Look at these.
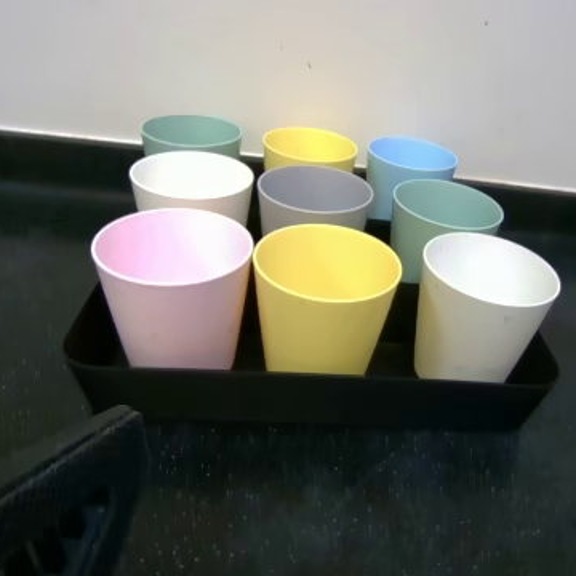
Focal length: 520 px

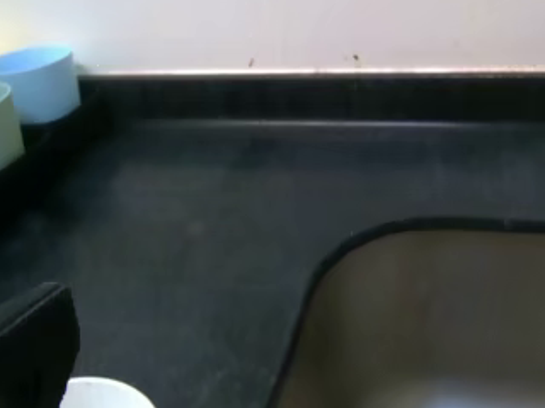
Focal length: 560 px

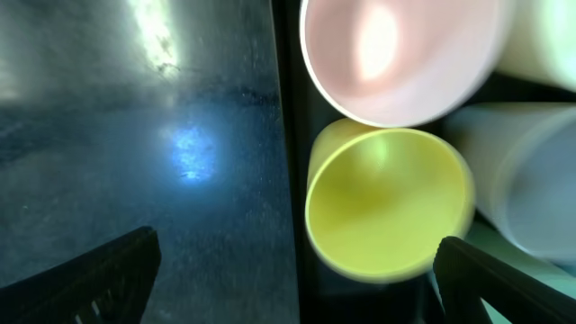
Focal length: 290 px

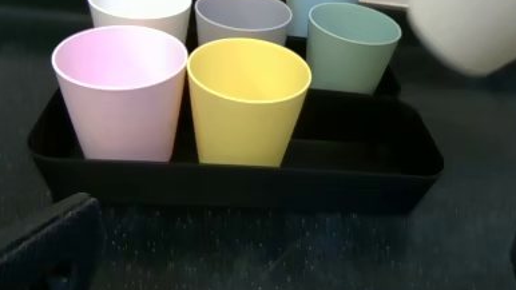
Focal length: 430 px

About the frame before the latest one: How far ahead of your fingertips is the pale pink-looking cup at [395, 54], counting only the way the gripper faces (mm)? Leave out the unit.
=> 128
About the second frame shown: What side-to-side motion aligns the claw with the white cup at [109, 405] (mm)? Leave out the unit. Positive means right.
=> -79
